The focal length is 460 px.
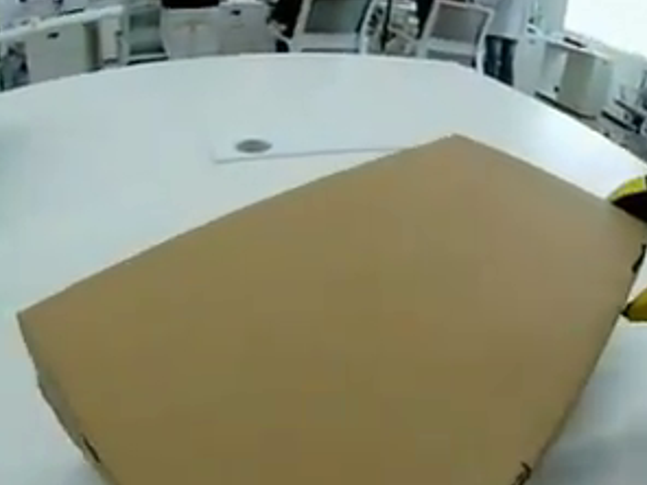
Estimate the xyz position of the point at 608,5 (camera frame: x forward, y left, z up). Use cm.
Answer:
(412.7, -323.3, 292.8)

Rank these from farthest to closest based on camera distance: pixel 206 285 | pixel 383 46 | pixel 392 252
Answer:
1. pixel 383 46
2. pixel 392 252
3. pixel 206 285

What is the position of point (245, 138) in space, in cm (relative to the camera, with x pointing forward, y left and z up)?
(52.6, 8.9, 12.2)

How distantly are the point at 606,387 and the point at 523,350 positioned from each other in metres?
0.173

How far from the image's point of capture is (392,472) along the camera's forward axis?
0.315ft

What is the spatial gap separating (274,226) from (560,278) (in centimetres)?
11.6

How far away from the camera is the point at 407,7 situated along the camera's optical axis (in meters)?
3.510

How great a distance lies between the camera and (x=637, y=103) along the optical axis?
362.5 cm

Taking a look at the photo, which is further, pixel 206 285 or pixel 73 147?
pixel 73 147

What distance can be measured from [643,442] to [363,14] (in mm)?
2697

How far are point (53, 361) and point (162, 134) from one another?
1.518 feet

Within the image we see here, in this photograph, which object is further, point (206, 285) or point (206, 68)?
point (206, 68)

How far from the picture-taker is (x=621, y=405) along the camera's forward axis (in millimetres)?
232

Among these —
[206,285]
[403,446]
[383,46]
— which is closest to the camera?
[403,446]

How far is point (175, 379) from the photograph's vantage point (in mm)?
115

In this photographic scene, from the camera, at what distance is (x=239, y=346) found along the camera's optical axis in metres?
0.127

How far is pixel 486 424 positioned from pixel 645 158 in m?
4.275

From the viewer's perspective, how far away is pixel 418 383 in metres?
0.119

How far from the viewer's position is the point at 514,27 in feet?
10.391

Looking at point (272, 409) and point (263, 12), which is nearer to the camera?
point (272, 409)

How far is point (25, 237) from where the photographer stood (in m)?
0.339

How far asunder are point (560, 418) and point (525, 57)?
171.49 inches

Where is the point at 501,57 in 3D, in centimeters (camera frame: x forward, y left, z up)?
(334.2, -140.5, 153.8)
